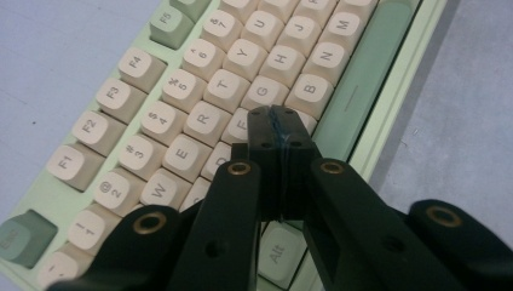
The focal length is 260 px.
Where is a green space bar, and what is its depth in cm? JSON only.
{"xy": [357, 91], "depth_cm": 11.5}
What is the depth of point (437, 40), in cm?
14.6
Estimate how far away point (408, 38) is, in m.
0.126
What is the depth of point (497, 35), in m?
0.141
